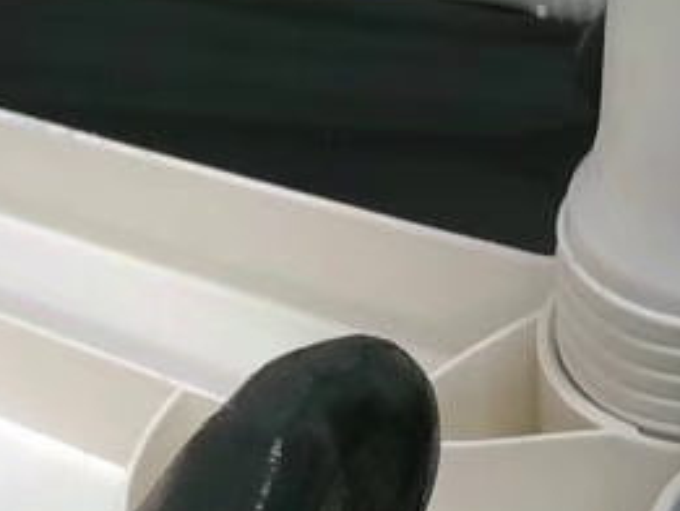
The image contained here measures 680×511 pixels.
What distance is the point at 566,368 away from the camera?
0.638ft

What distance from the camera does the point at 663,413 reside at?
0.177 metres

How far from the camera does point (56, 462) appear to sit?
0.237 m

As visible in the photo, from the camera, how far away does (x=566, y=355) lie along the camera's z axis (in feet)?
0.632

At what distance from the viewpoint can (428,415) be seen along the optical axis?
10.2cm

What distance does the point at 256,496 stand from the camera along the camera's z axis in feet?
0.225

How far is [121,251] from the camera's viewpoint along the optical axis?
0.296m

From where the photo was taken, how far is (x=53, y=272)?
0.977ft
